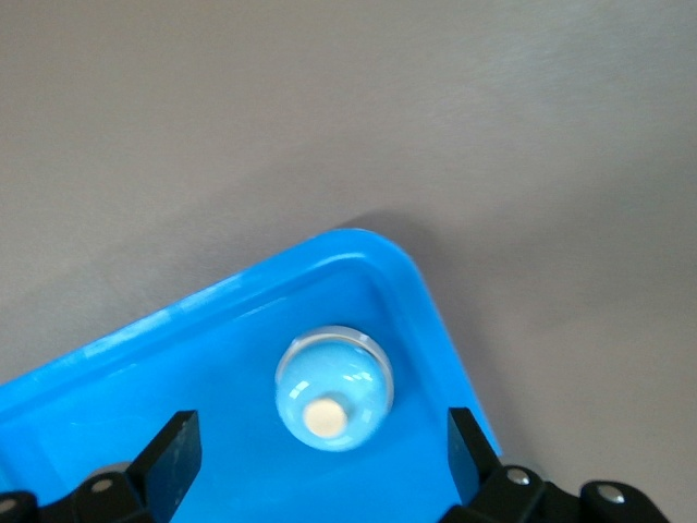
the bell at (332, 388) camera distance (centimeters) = 21
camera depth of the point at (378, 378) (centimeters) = 22
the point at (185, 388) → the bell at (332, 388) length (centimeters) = 10
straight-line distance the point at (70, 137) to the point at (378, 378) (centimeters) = 22
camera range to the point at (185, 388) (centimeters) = 26
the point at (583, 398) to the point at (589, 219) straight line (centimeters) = 10
